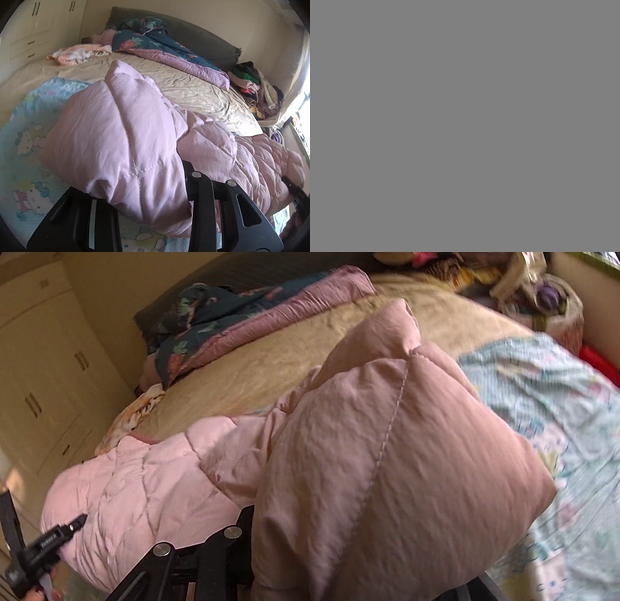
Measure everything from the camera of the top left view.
Question: what depth is the bed seen at [193, 91] at
A) 23 cm
B) 67 cm
C) 112 cm
D) 40 cm
Answer: B

Question: Depth check: which is nearer the camera, the peach cloth seen at [77, 54] or the floral quilt seen at [155, 44]?
A) the floral quilt
B) the peach cloth
Answer: B

Question: distance the bed seen at [193, 91] and point [116, 40]
A) 34 cm
B) 137 cm
C) 86 cm
D) 54 cm
Answer: C

Question: Depth check: is point [194, 35] in front of point [146, 162] from the camera's point of view?
A) Yes
B) No
Answer: B

Question: Depth of point [116, 40] from the viewer?
A) 89 cm
B) 27 cm
C) 49 cm
D) 15 cm
Answer: A

